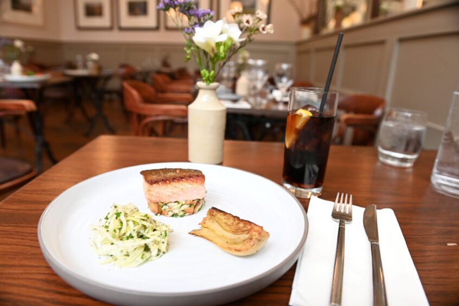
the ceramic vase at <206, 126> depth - 0.606 m.
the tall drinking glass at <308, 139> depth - 0.525 m.
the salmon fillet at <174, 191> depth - 0.459 m.
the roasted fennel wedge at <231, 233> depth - 0.394 m.
